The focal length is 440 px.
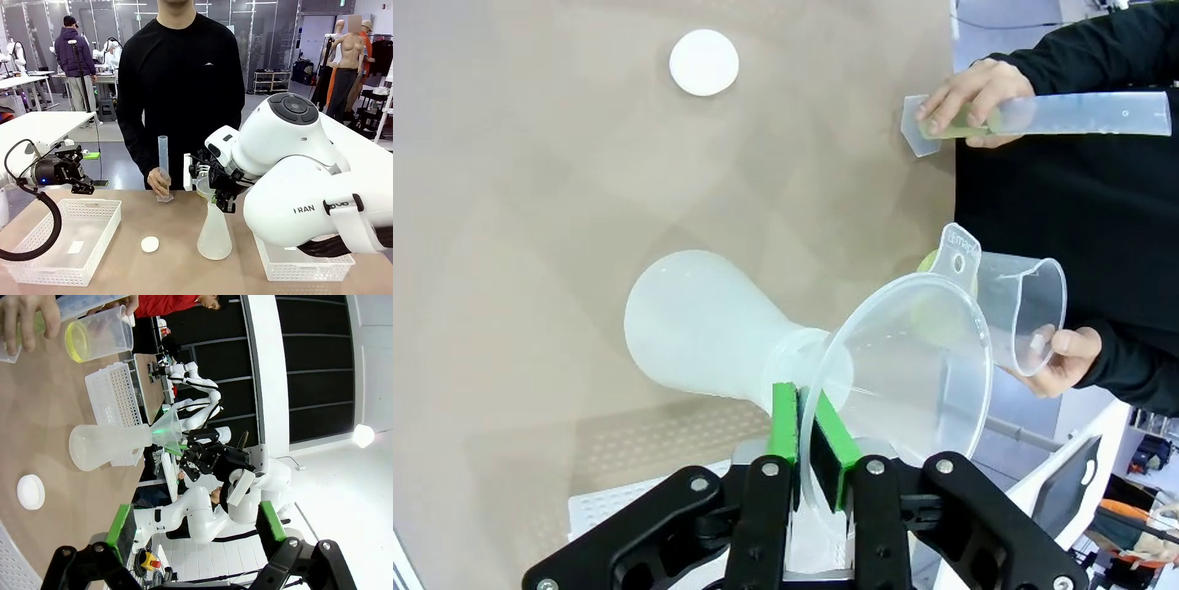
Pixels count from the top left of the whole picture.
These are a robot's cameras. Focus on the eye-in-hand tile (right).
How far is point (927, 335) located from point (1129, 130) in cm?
24.7

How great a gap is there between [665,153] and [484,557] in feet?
1.178

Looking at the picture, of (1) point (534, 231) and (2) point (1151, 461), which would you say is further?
(2) point (1151, 461)

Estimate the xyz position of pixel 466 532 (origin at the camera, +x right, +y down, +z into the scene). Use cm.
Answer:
(-25.6, 18.1, 24.7)

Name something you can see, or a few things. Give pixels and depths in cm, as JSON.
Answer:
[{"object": "funnel", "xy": [909, 371], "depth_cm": 17.9}]

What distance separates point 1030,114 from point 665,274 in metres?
0.320

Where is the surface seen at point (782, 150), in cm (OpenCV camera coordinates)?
(-0.6, -12.9, 35.8)

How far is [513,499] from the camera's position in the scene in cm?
27.0

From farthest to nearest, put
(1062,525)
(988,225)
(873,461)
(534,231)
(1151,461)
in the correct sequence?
(1151,461) → (1062,525) → (988,225) → (534,231) → (873,461)

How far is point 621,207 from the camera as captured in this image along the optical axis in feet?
0.966

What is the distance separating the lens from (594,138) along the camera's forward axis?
275 mm

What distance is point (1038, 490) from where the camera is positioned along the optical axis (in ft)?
2.783

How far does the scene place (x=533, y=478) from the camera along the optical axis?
11.00 inches

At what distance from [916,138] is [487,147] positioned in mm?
402

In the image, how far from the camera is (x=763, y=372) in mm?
189

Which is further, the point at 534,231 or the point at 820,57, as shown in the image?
the point at 820,57

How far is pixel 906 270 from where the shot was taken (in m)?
0.458

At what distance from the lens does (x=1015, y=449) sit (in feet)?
6.599
